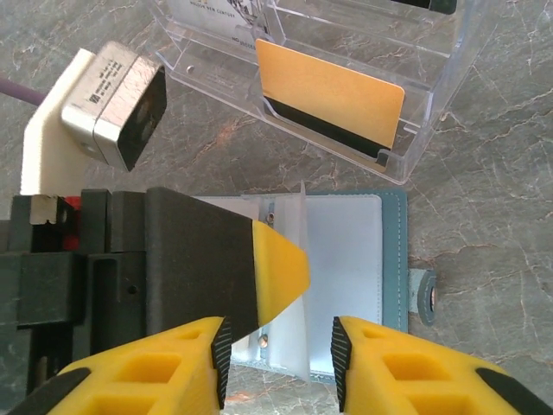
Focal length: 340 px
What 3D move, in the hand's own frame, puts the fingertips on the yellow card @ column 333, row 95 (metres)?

0.027 m right, then 0.047 m up, then 0.113 m forward

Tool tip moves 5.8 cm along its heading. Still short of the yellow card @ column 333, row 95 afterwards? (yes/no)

yes

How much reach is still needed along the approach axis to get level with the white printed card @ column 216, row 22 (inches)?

7.2 in

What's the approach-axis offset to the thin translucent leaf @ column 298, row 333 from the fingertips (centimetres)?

5.2 cm

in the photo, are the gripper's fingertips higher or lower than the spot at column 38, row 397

higher

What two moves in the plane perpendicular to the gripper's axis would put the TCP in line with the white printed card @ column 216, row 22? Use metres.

0.042 m left, then 0.084 m up

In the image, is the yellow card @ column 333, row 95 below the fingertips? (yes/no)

no

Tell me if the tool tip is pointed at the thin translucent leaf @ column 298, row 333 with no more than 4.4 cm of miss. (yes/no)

no

